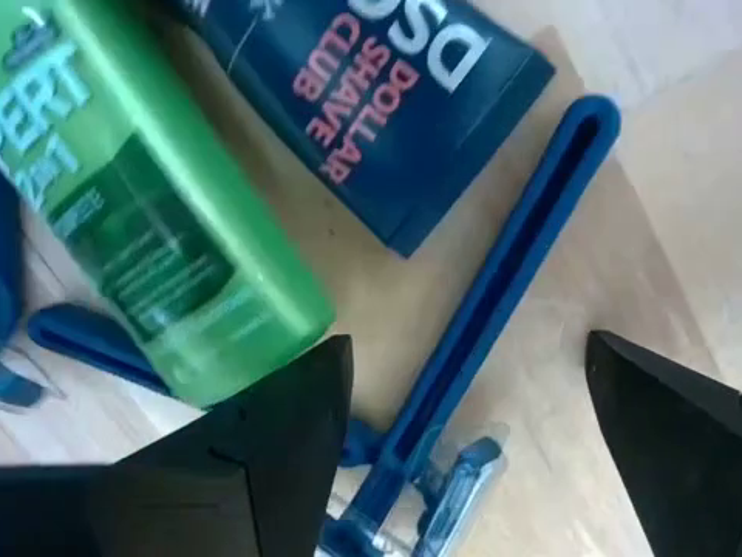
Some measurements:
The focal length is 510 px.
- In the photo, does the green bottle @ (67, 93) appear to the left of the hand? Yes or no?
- Yes.
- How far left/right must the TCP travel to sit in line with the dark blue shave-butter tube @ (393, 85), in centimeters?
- Left: 1.7 centimeters.
